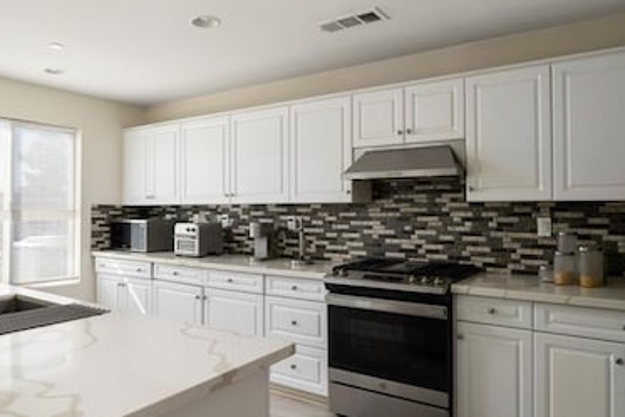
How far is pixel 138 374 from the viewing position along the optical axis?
3.75 feet

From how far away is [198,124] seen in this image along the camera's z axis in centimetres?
423

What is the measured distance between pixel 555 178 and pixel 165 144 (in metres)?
3.34

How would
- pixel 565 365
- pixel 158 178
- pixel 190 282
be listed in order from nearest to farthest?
pixel 565 365 → pixel 190 282 → pixel 158 178

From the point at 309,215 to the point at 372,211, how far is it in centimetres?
60

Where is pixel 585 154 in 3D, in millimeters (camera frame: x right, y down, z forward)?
(1488, -294, 2726)

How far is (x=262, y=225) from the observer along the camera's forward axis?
398 cm

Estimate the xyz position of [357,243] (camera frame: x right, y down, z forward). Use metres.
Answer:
(0.34, 0.28, 3.75)

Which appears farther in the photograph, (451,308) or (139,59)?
(139,59)

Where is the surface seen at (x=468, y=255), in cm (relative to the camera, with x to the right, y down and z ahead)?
(105, 32, 331)

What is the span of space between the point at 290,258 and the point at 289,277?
27.3 inches

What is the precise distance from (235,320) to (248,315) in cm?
15

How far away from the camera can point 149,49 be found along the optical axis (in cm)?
323

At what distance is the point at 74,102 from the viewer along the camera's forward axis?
441 centimetres

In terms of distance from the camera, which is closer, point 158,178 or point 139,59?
point 139,59

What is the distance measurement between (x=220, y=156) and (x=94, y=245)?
1.73 meters

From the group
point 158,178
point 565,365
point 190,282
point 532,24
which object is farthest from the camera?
point 158,178

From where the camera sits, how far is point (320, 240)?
394 cm

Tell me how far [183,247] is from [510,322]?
273 cm

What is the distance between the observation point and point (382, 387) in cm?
291

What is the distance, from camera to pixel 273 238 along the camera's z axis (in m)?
4.16

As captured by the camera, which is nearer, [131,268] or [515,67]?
[515,67]

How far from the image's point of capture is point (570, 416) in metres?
2.47
